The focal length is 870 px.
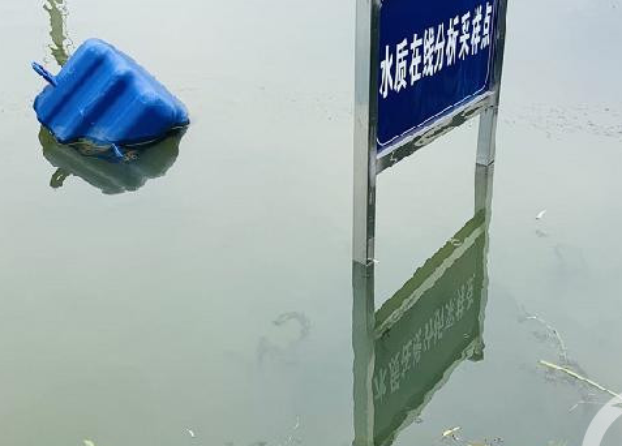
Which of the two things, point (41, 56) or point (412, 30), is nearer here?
point (412, 30)

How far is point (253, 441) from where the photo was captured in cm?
366

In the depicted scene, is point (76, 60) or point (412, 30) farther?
point (76, 60)

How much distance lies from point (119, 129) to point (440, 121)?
7.92ft

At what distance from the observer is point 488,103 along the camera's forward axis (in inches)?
215

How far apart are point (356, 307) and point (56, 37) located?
16.0 feet

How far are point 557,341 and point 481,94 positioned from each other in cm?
179

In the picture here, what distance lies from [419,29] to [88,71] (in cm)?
268

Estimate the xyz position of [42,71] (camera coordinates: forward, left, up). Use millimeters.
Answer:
(6226, 1900, 1074)

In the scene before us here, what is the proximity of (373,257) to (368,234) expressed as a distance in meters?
0.22

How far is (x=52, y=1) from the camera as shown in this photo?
9020 mm

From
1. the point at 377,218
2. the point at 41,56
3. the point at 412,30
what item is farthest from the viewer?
the point at 41,56

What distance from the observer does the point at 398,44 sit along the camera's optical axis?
4.26m

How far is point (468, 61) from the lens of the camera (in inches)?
199

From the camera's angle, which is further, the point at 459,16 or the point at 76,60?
the point at 76,60

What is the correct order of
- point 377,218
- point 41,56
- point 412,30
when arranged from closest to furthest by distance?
point 412,30 < point 377,218 < point 41,56

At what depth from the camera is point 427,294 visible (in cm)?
471

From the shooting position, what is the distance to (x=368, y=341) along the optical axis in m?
4.35

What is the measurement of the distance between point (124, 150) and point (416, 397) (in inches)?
127

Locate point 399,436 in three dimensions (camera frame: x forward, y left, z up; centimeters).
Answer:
(373, -39, -93)

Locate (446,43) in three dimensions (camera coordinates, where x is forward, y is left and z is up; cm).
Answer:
(472, -74, 97)

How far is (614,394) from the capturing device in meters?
3.85

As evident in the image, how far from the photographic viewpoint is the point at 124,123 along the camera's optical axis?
20.1ft
